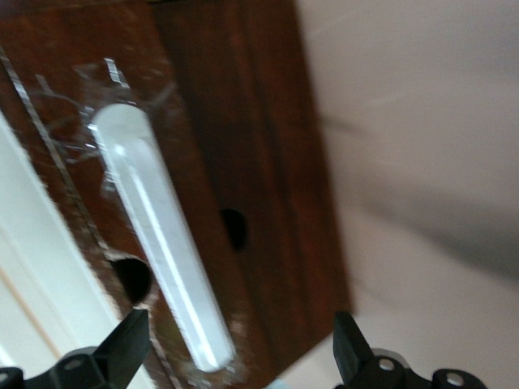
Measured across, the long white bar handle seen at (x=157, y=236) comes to 3 centimeters.
